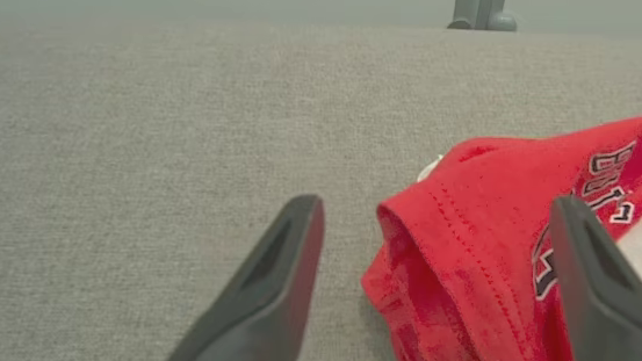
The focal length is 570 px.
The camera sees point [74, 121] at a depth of 12.4 inches.
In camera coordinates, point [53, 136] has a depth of 12.0 inches.
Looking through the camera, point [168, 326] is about 8.5 inches away.
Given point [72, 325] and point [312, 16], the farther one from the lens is point [312, 16].
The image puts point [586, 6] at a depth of 27.9 inches.
